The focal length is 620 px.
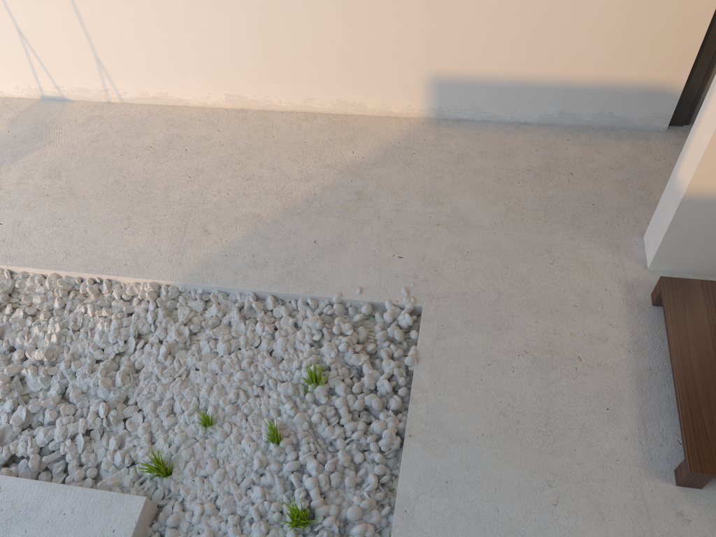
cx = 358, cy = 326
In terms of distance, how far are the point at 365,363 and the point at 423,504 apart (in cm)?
50

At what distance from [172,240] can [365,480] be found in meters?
1.26

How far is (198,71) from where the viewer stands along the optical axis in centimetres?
282

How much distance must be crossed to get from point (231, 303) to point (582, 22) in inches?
67.3

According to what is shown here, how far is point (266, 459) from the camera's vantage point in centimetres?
189

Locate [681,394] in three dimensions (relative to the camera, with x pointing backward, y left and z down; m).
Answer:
(-1.81, -0.95, 0.20)

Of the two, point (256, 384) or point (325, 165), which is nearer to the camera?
point (256, 384)

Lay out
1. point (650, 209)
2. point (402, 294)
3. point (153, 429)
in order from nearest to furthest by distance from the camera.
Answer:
point (153, 429) < point (402, 294) < point (650, 209)

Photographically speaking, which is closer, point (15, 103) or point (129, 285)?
point (129, 285)

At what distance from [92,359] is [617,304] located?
1844mm

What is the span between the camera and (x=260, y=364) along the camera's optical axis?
2.10 meters

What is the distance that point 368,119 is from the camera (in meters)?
2.84

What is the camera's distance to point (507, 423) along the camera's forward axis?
1902 millimetres

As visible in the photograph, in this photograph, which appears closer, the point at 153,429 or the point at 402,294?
the point at 153,429

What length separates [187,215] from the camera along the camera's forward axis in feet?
8.33

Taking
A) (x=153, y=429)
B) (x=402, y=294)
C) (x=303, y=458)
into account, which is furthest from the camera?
(x=402, y=294)

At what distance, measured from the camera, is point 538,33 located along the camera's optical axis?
7.94 ft

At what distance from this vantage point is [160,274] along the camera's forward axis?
236 centimetres

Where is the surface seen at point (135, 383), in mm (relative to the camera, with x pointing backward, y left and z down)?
(-2113, 760, 194)

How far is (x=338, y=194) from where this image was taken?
2559 millimetres

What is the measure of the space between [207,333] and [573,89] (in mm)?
1807

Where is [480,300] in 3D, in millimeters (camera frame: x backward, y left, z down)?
(-2187, -435, -94)

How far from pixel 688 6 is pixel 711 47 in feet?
0.75
